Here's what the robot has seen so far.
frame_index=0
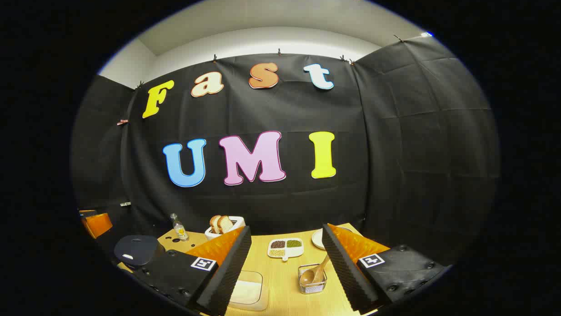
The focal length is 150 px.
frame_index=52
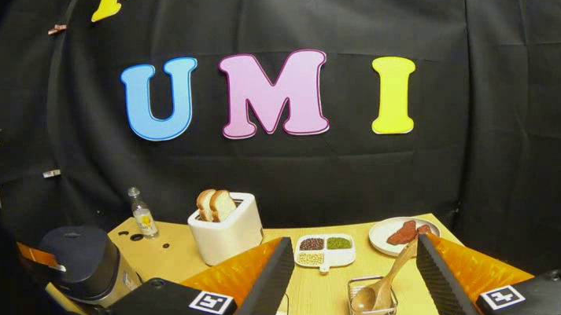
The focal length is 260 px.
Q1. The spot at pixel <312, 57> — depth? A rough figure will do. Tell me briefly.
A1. Its depth is about 79 centimetres.

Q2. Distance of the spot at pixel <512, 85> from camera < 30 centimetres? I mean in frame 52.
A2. Nope.

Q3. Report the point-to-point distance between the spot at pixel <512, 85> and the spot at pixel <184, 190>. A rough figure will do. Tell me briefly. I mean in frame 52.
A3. Roughly 132 centimetres in a straight line.

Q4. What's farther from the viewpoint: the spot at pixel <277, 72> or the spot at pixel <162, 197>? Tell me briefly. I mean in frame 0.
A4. Probably the spot at pixel <277, 72>.

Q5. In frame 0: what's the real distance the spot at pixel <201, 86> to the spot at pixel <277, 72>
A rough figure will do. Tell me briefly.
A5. Best guess: 53 centimetres.

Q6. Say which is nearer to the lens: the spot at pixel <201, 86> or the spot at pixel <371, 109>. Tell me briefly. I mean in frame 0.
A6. The spot at pixel <201, 86> is the nearer one.

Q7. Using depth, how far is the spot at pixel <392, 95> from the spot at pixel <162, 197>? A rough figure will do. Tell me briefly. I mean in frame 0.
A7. I'd say 175 centimetres.

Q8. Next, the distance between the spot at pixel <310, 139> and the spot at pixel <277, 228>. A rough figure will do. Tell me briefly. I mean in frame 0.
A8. 67 centimetres

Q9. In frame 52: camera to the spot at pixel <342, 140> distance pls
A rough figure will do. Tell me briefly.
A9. Roughly 87 centimetres from the viewpoint.

